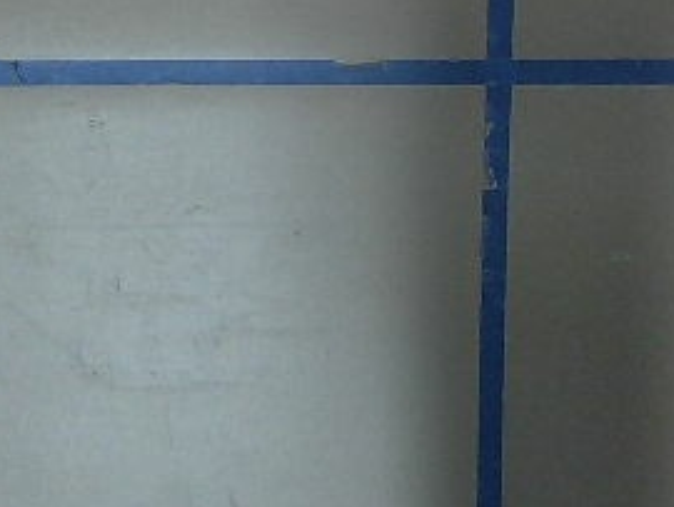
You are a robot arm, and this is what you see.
Is the surface at (313, 178) more than 80 centimeters from where the picture was taken?
=> No.
Depth to the surface at (550, 236), please. I need it in cm. Round it.
=> 46 centimeters.
So how far away from us is the surface at (632, 1) in this picture (cm)? Round it.
=> 44 centimeters.
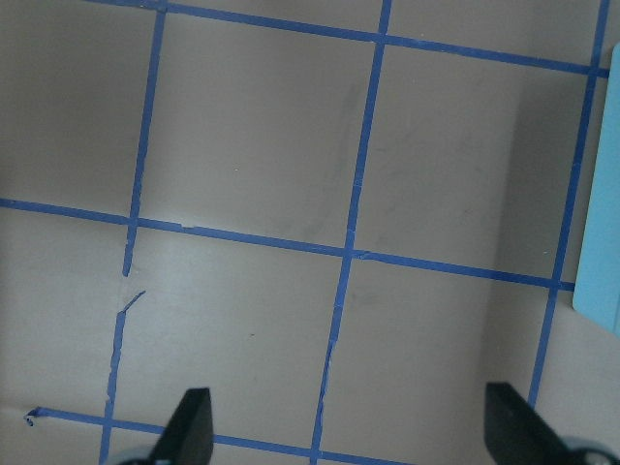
Is the surface at (547, 251) more than 110 centimeters from where the picture was taken?
=> No.
Depth to the surface at (300, 339), please. I need it in cm. Round it.
=> 52 centimeters.
So how far away from us is the surface at (189, 369) in this picture (cm)? Round it.
=> 52 centimeters.
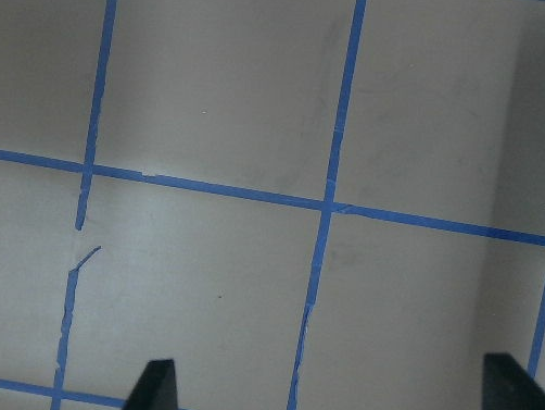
Is the surface at (147, 47) more than 120 centimeters from where the picture was taken?
=> No.
Depth to the surface at (441, 111), please. I need it in cm. Round it.
=> 50 centimeters.
So how far away from us is the surface at (132, 395) in this picture (cm)? Round it.
=> 13 centimeters.
